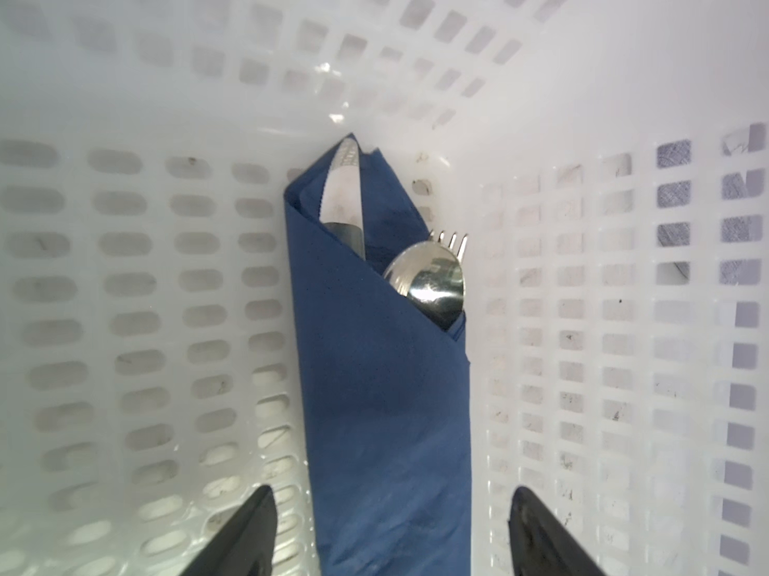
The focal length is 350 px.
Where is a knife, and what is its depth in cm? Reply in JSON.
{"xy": [342, 188], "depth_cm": 11.6}
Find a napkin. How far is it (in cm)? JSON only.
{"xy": [381, 404], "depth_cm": 11.3}
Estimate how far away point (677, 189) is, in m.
0.10
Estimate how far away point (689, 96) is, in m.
0.09
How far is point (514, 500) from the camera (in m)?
0.09
